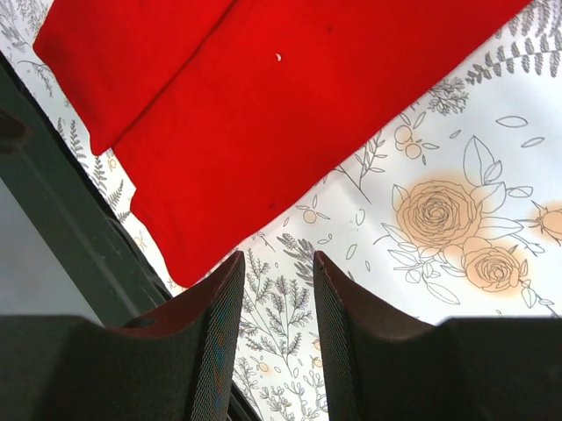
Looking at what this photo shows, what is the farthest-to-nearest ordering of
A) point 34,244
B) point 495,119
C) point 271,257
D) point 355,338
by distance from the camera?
point 34,244
point 271,257
point 495,119
point 355,338

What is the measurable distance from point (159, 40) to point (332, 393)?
9.45 inches

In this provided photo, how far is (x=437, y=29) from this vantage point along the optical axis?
16.0 cm

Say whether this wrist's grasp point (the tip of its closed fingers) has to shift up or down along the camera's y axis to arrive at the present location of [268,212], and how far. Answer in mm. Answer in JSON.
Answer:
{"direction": "up", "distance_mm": 20}

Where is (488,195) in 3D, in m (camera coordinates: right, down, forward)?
(0.107, -0.010, 0.176)

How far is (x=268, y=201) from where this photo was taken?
235 mm

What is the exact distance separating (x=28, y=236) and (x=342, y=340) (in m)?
0.465

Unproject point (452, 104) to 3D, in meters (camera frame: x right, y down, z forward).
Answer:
(0.086, -0.055, 0.171)

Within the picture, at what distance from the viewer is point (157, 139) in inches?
10.42

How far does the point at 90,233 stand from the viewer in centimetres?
35.3

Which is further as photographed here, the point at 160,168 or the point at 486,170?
the point at 160,168

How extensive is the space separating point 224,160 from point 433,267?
0.496ft

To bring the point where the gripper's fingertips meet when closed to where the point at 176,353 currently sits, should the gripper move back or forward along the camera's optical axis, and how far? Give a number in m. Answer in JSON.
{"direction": "back", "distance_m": 0.094}

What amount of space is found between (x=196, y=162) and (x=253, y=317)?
0.132 meters

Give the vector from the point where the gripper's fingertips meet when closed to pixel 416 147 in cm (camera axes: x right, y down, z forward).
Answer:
(7.4, -5.5, 3.6)

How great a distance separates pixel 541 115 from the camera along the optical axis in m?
0.156

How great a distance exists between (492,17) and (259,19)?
11.8cm

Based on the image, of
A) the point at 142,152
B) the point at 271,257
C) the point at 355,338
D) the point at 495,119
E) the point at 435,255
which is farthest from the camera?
the point at 142,152

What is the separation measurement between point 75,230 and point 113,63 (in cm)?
19.1

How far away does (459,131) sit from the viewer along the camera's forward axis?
17.3 cm

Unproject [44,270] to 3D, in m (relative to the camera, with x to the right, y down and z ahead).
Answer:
(-0.295, 0.070, 0.424)

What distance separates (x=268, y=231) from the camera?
0.247m

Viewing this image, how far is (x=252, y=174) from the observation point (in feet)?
0.767

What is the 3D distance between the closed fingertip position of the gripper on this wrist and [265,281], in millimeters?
119

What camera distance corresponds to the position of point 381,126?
0.612ft

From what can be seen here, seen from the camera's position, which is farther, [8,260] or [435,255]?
[8,260]

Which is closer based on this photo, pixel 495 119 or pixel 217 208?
pixel 495 119
